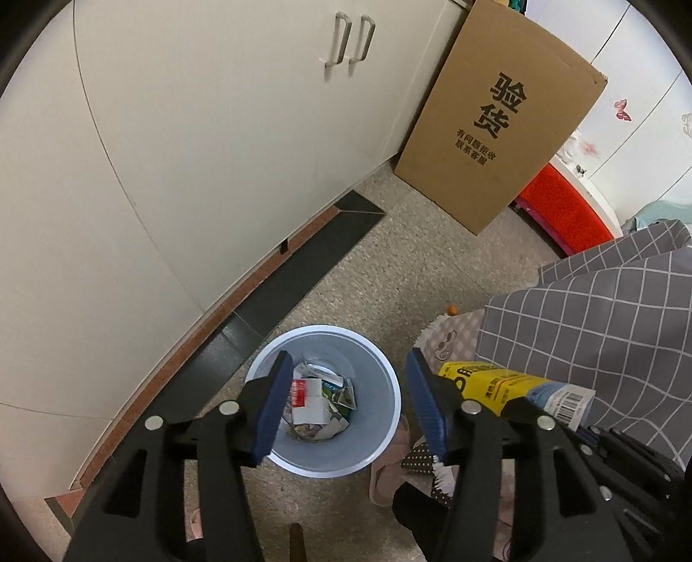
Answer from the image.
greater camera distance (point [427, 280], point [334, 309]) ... Point [427, 280].
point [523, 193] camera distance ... 102.9 cm.
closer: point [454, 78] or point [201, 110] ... Point [201, 110].
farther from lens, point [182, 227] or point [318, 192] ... Point [318, 192].
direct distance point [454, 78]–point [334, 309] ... 81.5 cm.
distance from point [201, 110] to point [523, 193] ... 132.6 cm.
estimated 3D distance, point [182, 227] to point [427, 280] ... 71.5 cm.
